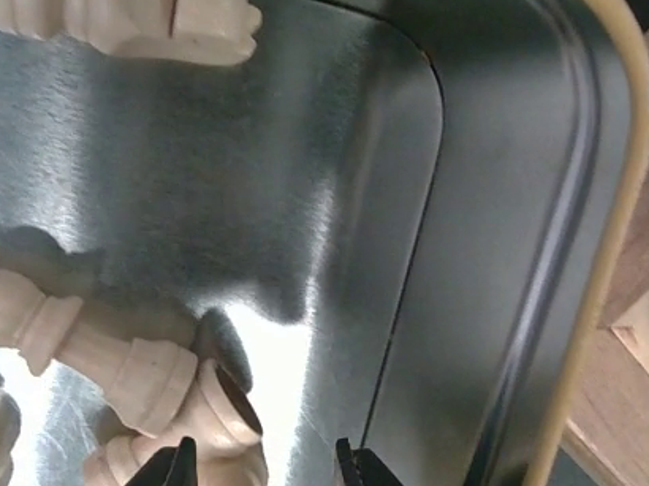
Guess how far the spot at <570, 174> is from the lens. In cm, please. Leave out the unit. 7.9
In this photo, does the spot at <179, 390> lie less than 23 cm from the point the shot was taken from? yep
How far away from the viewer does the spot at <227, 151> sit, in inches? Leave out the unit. 4.4
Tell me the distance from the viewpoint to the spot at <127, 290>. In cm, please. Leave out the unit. 11.3
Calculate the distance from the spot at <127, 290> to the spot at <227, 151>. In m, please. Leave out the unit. 0.032
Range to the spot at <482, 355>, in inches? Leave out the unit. 3.6
